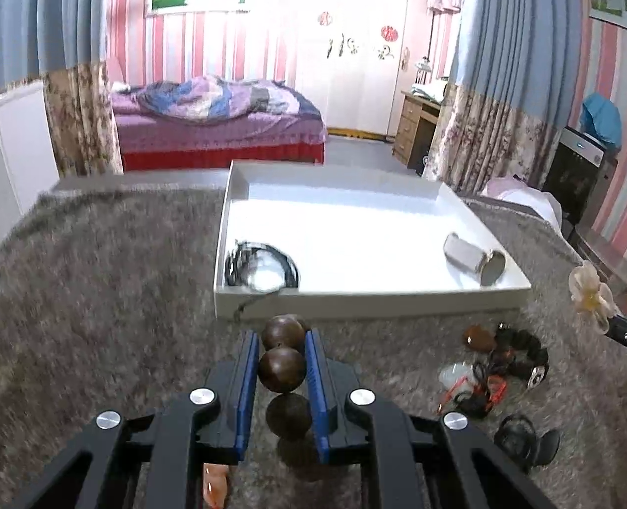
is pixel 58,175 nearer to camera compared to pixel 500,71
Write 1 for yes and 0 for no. 1
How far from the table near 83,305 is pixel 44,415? Around 11 centimeters.
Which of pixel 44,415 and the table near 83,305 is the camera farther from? Looks like the table near 83,305.
